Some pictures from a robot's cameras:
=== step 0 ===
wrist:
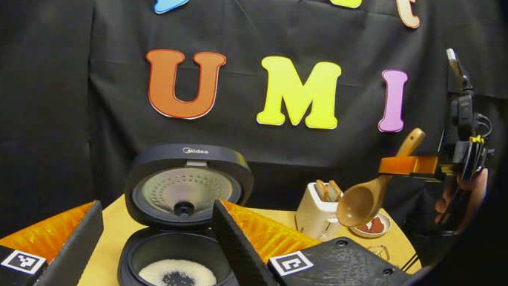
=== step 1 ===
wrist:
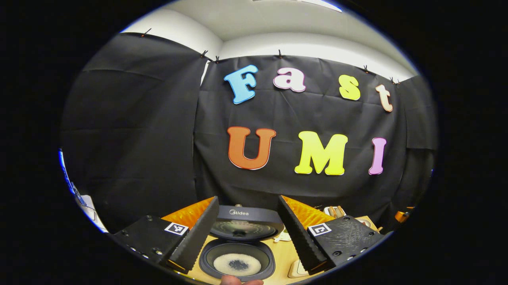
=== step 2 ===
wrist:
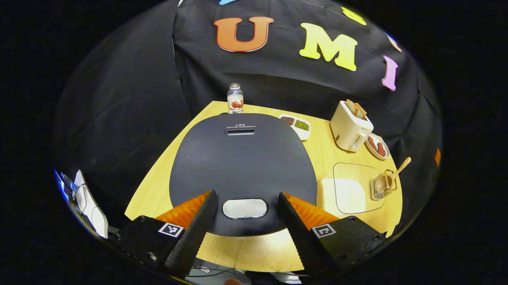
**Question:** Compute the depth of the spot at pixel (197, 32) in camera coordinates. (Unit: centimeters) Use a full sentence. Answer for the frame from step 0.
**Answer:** The spot at pixel (197, 32) lies at roughly 83.3 centimeters from the camera.

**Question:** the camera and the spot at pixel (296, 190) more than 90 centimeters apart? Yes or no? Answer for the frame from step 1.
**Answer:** no

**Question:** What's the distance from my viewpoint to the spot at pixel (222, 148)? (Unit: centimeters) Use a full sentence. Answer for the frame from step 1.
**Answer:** The camera is separated from the spot at pixel (222, 148) by 87.1 centimeters.

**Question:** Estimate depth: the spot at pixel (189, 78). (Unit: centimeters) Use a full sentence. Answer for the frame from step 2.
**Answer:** The spot at pixel (189, 78) is at a depth of 69.4 centimeters.

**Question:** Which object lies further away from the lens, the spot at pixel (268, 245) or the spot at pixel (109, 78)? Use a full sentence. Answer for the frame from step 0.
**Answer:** When the spot at pixel (268, 245) and the spot at pixel (109, 78) are compared by camera distance, the farther is the spot at pixel (109, 78).

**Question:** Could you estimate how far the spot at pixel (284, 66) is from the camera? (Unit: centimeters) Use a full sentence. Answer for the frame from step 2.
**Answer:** From where the picture was taken, the spot at pixel (284, 66) is about 55.0 centimeters away.

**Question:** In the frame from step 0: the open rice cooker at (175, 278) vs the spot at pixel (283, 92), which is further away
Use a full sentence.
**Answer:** Measured from the camera, the farther of the open rice cooker at (175, 278) and the spot at pixel (283, 92) is the spot at pixel (283, 92).

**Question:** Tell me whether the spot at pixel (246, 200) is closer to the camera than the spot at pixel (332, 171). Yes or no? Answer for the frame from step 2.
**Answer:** yes

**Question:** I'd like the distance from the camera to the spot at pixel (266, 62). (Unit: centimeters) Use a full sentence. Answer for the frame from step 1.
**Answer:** The depth of the spot at pixel (266, 62) is 85.1 centimeters.

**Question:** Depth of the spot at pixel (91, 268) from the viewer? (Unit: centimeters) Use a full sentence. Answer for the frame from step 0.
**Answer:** Relative to the camera, the spot at pixel (91, 268) sits at a depth of 40.1 centimeters.

